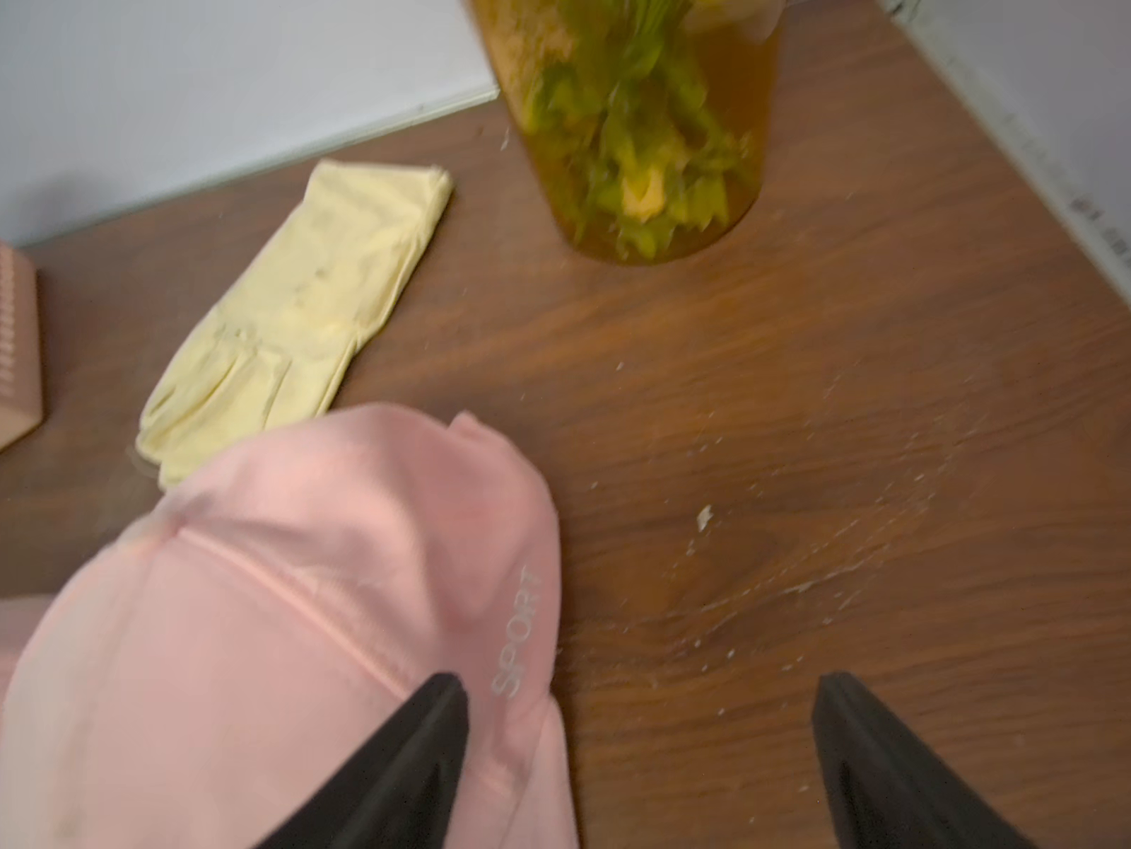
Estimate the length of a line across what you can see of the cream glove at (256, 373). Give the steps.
Actual size ≈ 25.0 cm
Edge pixels: (172, 485), (412, 167)
Size in the image = √((412 - 172)² + (485 - 167)²) = 398 px
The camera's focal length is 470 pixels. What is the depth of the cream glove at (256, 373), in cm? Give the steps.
Distance = focal length · actual size / size in the image = 470 · 25.0 / 398 = 29.5 cm
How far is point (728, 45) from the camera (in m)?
0.210
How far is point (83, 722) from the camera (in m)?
0.117
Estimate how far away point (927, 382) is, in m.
0.232
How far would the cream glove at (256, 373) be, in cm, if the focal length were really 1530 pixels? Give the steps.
Distance = focal length · actual size / size in the image = 1530 · 25.0 / 398 = 96.1 cm
